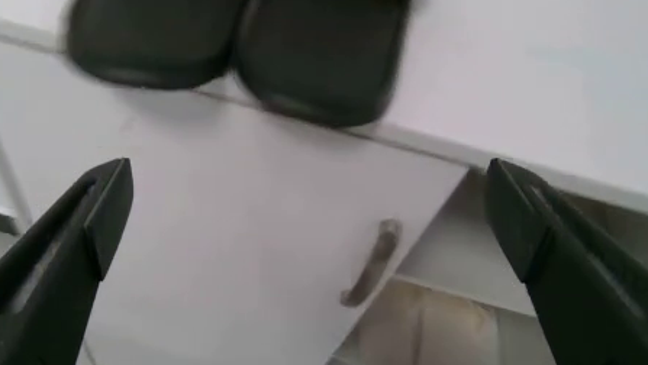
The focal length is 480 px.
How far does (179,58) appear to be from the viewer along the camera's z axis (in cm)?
20.0

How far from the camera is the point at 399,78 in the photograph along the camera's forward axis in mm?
244

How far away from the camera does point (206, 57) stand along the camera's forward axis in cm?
20.6

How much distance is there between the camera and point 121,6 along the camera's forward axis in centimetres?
20.8

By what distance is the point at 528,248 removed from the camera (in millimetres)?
112

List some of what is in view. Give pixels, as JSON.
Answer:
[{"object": "handle", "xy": [373, 265]}]

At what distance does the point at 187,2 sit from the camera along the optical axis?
219mm
